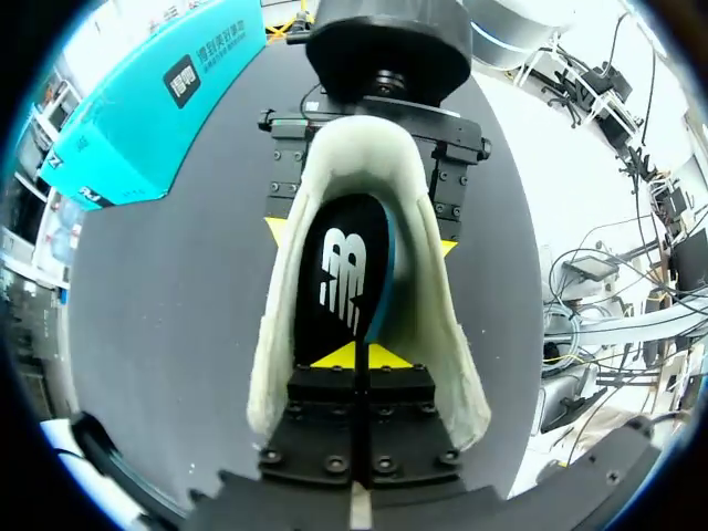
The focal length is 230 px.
ok so the surface at (393, 418) and the insole located at (339, 277), which one is further away from the camera in this shot insole located at (339, 277)
Give me the direct distance from the insole located at (339, 277) to the surface at (524, 143). Use m. Leave out the unit. 1.966
Estimate the camera's range to the surface at (232, 154). Use m. Leave out the unit. 0.207
How far is it from the surface at (232, 154) over to the surface at (524, 221), in m? Leave out the unit. 0.324
How far away from the viewer does the surface at (278, 189) sit, in m? Leave out the unit. 0.133
